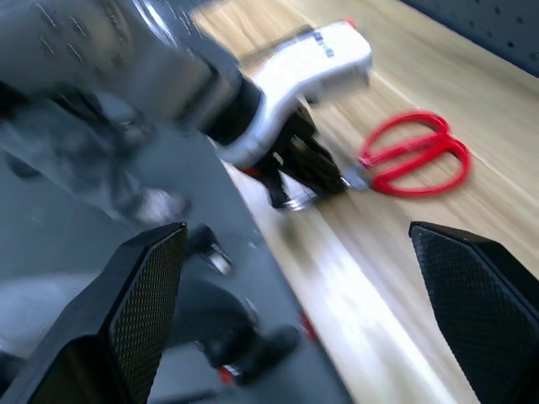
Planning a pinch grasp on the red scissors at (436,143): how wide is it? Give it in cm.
8.8 centimeters.
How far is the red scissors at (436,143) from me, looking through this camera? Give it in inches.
11.4 inches.
